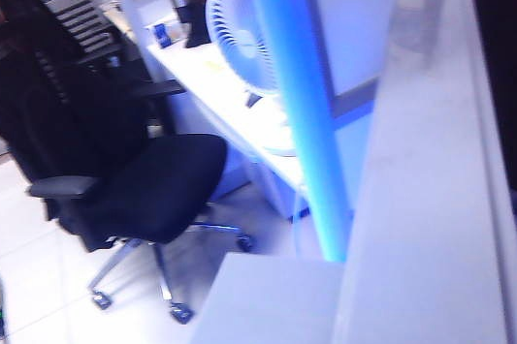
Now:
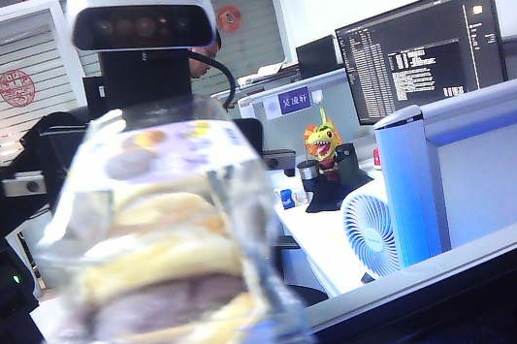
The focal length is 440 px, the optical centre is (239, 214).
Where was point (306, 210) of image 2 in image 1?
[185, 46]
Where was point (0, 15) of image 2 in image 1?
out of view
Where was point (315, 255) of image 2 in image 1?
[197, 89]
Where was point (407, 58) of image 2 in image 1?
out of view
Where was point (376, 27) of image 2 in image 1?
out of view
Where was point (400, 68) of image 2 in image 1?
out of view
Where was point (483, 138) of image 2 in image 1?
out of view
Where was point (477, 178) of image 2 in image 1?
out of view
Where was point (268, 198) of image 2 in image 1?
moved
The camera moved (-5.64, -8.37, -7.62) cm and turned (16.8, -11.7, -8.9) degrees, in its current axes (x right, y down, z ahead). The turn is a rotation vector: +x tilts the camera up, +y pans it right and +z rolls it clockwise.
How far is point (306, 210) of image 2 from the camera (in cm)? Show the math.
Same point in image 1: (185, 46)
Lens distortion: small
Corrected for the turn = (185, 46) rotated by (-16.8, 11.7, 8.9) degrees = (291, 183)
Parallax in y = 183 − 210 = -27 px
Pixels from centre = 183 − 214 = -31 px
Depth = (focal length × move down − pixels from centre × move ahead) ÷ parallax = (440 × (-8.37) − (-31) × (-7.62)) ÷ (-27) = (-3682.8 − 236.22) ÷ (-27) = -3919.02 ÷ (-27) = 145.1 cm
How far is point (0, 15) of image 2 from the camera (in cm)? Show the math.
Same point in image 1: out of view, so can't triangulate
Depth by eye ≈ 296.7 cm
